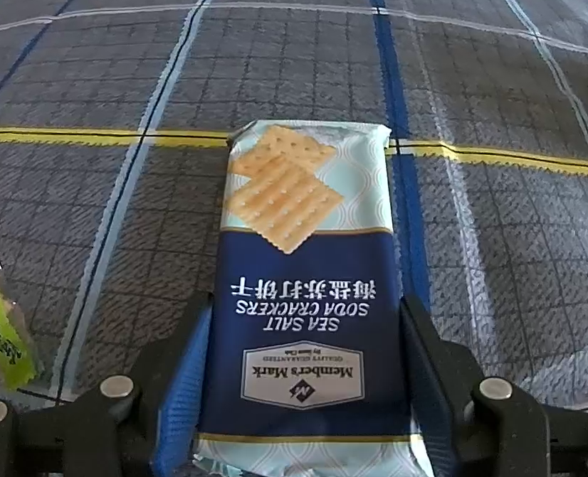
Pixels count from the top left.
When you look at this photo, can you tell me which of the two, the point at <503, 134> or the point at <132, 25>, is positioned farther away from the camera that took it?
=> The point at <132, 25>, it's more distant.
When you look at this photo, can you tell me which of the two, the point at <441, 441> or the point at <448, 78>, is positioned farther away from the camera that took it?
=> The point at <448, 78>, it's more distant.
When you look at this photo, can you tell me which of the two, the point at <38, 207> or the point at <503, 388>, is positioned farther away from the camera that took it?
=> The point at <38, 207>, it's more distant.
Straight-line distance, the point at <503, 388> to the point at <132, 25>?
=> Approximately 248 mm.
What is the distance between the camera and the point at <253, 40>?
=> 208 mm.
